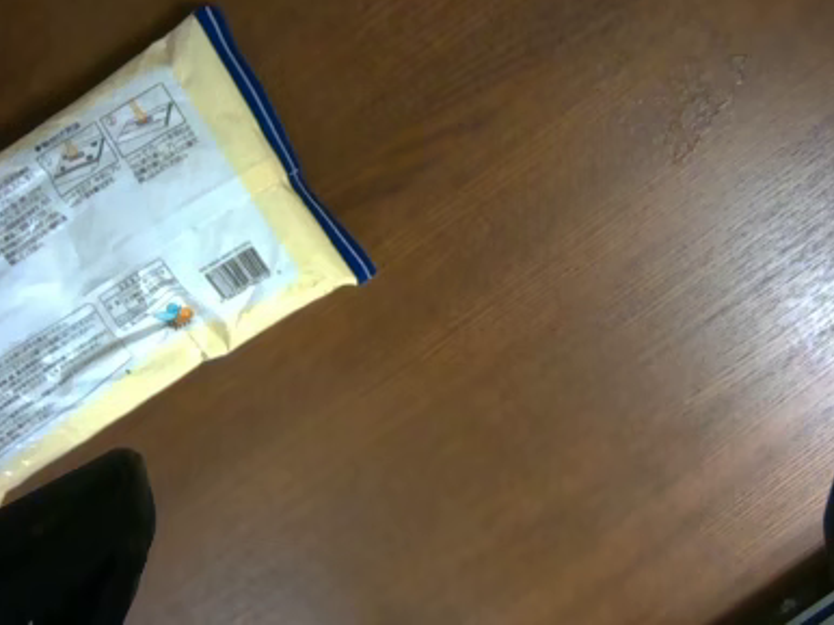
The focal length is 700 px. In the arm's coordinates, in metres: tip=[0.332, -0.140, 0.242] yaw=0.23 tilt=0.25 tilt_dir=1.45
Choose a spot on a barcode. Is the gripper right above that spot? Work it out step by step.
Barcode: pixel (240, 271)
Spot straight below the gripper: (442, 207)
Offset right in the image ≈ -0.090 m
Offset up in the image ≈ -0.024 m
Image right, in the arm's axes = (cos(yaw), sin(yaw)) = (cos(0.23), sin(0.23)) = (0.974, 0.228)
Image up, in the arm's axes = (-sin(yaw), cos(yaw)) = (-0.228, 0.974)
Move = offset right * image right + offset up * image up = -0.090 * (0.974, 0.228) + (-0.024) * (-0.228, 0.974) = (-0.082, -0.044) m
Target = tip + move = (0.332, -0.140) + (-0.082, -0.044) = (0.250, -0.184) m
Distance to move = sqrt((-0.082)^2 + (-0.044)^2) = 0.093 m
Lined up (within 0.02 m)? 0.093 >= 0.02, so no
